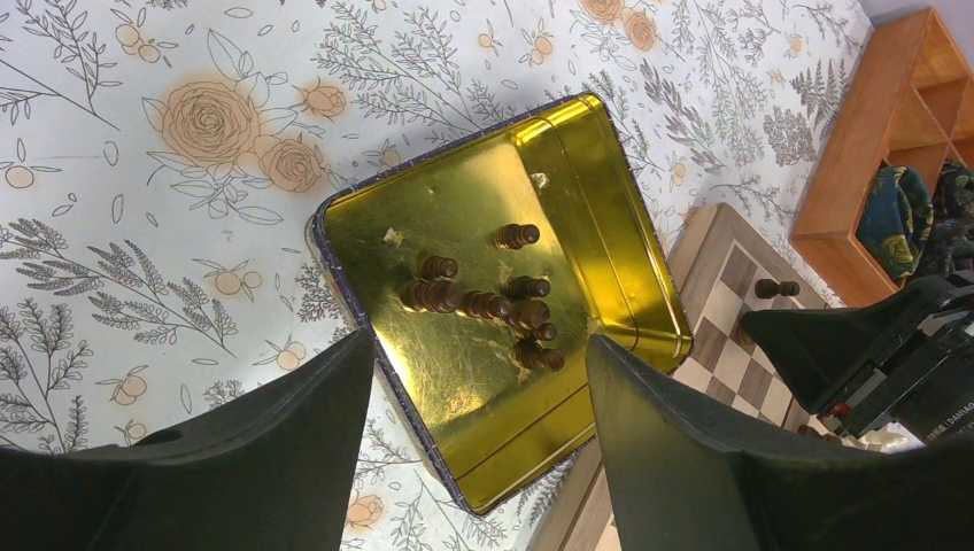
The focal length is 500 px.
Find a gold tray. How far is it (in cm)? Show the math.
Position in the image: (499, 416)
Opposite edges: (446, 150), (589, 437)
Size in pixels = sqrt((589 - 446)**2 + (437 - 150)**2) = 321 px
Physical size ~ 17.8 cm
Distance from the camera = focal length * physical size / size in pixels = 500 * 17.8 / 321 = 27.7 cm
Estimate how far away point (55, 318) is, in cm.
20.8
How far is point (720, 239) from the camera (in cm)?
35.2
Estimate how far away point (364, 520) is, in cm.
26.1
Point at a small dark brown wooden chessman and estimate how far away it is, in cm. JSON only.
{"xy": [516, 235], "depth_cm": 28.4}
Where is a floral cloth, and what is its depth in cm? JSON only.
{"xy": [198, 111], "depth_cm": 23.2}
